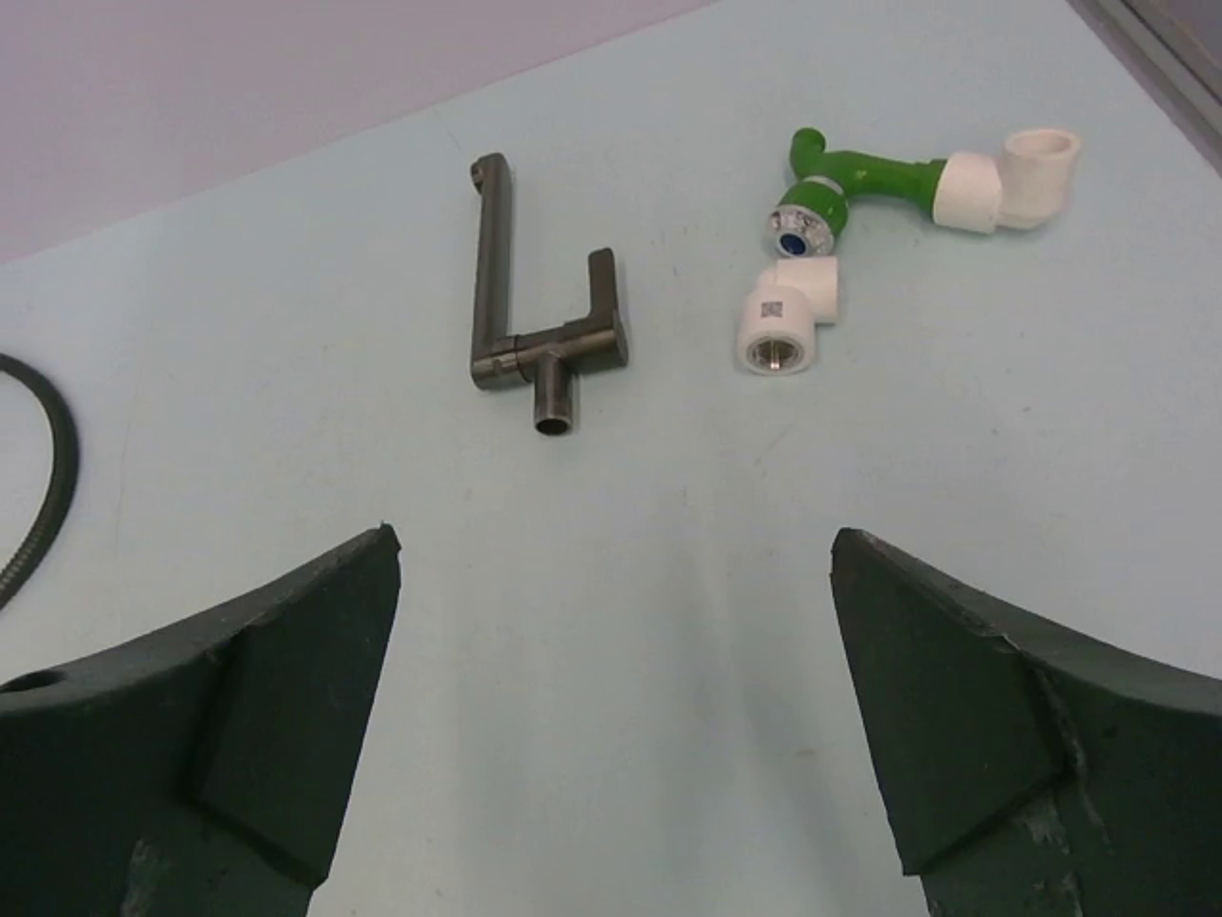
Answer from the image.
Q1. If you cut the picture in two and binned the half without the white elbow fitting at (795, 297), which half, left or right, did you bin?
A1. left

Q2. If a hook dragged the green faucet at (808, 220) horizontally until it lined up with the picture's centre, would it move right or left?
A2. left

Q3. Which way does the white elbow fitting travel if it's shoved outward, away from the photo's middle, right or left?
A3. right

